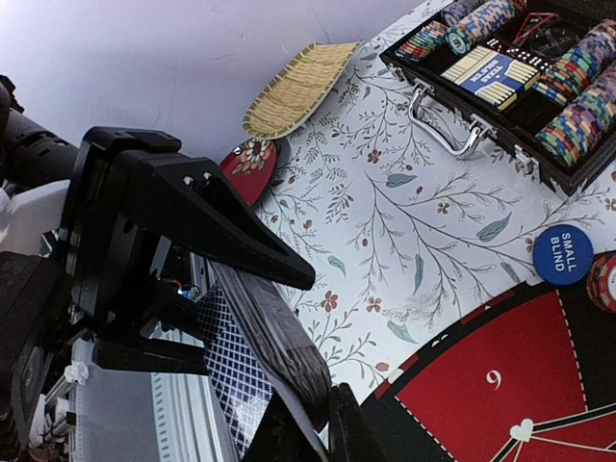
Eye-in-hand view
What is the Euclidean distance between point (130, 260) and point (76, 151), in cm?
~6.1 cm

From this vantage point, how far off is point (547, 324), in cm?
17.7 cm.

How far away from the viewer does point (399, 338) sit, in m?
Close to 0.243 m.

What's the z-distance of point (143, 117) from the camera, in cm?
Point (143, 117) sits about 52.1 cm away.

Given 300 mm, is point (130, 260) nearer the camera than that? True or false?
True.

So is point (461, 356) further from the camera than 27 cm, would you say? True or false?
False.

